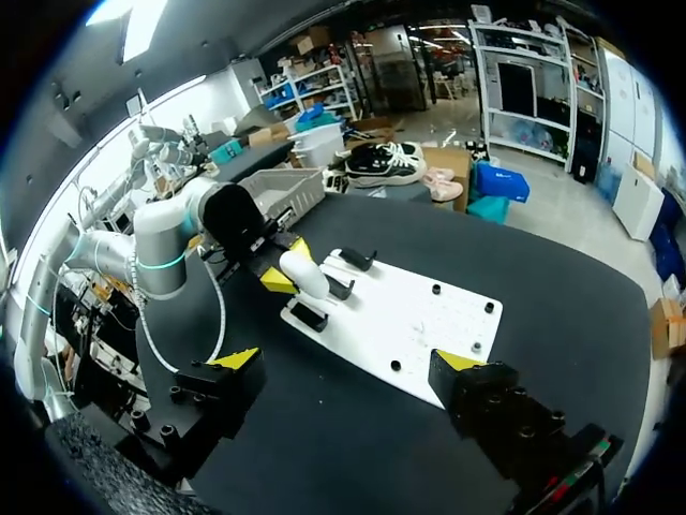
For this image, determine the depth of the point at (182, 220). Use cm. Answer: 30.4 centimetres.
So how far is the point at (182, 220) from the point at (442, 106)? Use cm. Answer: 572.5 centimetres.
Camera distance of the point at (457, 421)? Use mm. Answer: 63 millimetres.
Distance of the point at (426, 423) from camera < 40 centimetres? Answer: Yes.
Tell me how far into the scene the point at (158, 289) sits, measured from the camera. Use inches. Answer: 11.9 inches.
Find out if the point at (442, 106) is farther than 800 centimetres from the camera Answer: No.
